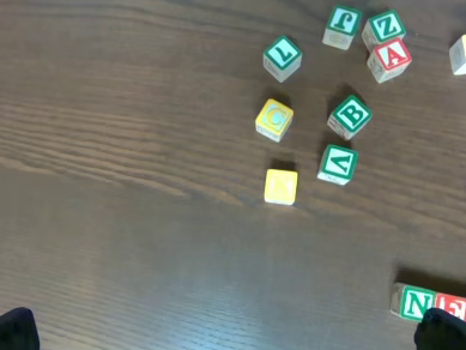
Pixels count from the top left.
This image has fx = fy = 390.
Give me the range from the camera to the yellow-topped cube near x=274, y=116. In centimetres, please. Just the number.
39.8
Looking at the picture, what's the actual width of the yellow-topped cube near x=274, y=116 in centimetres? Just the number.
3.3
The wooden cube near x=283, y=55 width in centimetres? Just the number.
3.8
Could you work out the distance between the yellow-topped cube near x=274, y=116 and the wooden cube near x=283, y=55 in centimetres? Just the number.
6.7
